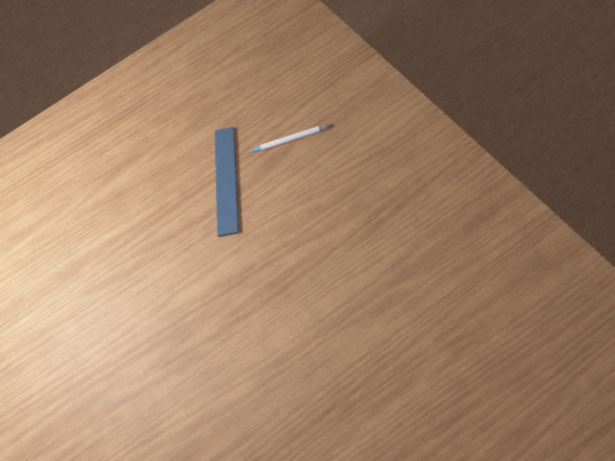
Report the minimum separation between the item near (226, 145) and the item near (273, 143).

24 mm

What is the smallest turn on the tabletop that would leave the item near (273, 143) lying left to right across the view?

14 degrees

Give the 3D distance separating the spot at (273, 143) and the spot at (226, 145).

87 mm

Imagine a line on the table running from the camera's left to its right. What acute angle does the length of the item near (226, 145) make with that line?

84 degrees

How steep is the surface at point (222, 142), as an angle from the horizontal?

0 degrees

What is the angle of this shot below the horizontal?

62 degrees

